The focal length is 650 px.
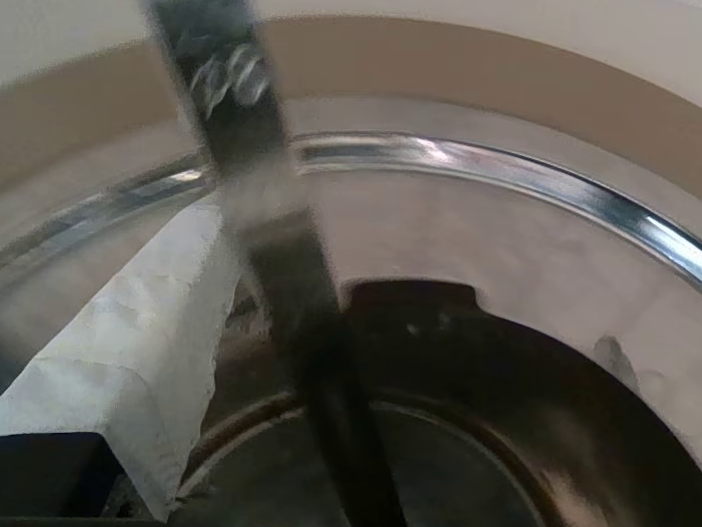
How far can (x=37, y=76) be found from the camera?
0.167m

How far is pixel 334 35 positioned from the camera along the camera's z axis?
0.580ft

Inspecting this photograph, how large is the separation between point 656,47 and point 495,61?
0.056 meters

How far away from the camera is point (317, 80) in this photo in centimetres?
17.0

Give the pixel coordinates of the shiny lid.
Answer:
(593, 302)

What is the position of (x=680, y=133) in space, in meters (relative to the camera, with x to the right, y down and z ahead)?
(0.092, -0.036, 0.170)

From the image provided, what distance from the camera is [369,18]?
18.1 cm

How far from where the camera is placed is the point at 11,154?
15.4cm

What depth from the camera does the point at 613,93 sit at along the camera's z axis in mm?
176

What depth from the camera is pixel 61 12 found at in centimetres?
17.8

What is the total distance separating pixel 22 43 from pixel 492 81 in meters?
0.121

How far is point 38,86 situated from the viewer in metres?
0.165

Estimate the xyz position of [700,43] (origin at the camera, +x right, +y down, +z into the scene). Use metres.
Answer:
(0.110, -0.069, 0.191)

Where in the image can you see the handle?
(232, 101)

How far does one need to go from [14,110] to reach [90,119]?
0.68 inches

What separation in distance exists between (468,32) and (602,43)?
0.043 metres
